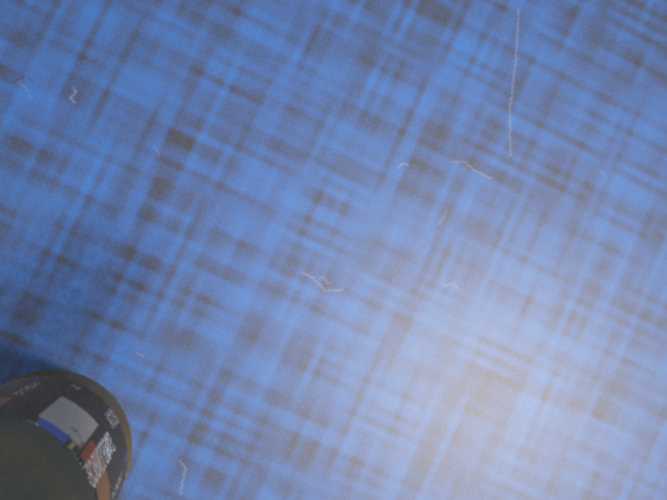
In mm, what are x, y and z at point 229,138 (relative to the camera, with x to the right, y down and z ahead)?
(-33, -36, 253)

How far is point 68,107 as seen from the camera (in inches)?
9.69

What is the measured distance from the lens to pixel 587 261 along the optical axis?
271 millimetres

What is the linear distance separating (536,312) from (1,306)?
173 millimetres

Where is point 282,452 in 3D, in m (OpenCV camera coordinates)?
(-0.017, 0.065, 0.253)

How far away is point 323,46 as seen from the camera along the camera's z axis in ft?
0.849

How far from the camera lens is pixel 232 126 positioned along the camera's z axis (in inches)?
9.98

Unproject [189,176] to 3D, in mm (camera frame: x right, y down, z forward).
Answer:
(-46, -24, 251)

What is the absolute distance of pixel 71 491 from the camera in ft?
0.520

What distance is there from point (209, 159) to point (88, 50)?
0.166 ft

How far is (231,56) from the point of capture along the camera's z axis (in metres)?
0.254

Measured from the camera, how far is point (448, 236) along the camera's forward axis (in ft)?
0.864

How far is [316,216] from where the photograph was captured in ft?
0.843

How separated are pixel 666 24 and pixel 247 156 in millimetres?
154

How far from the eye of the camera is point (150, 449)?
0.247 metres
